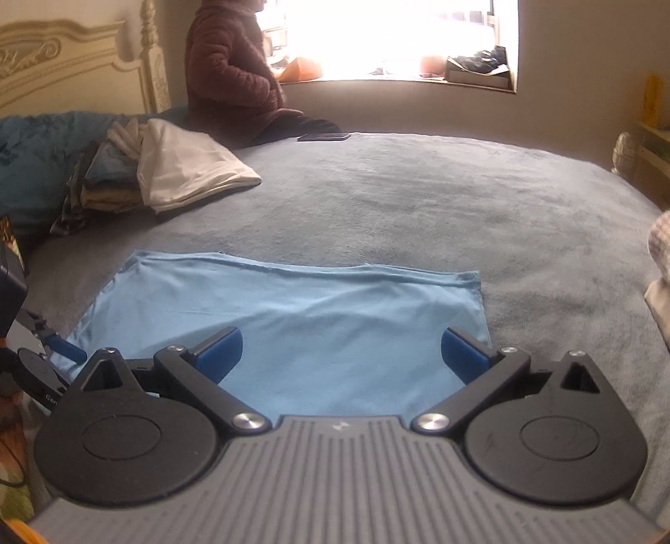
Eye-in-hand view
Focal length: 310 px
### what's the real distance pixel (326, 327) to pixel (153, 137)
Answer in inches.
23.1 in

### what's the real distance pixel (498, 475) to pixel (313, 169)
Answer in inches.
28.1 in

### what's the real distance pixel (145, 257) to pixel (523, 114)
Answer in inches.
64.6 in

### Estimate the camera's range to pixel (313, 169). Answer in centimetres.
70.0 cm

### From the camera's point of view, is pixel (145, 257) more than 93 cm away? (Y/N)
N

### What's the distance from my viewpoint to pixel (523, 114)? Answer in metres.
1.241 m

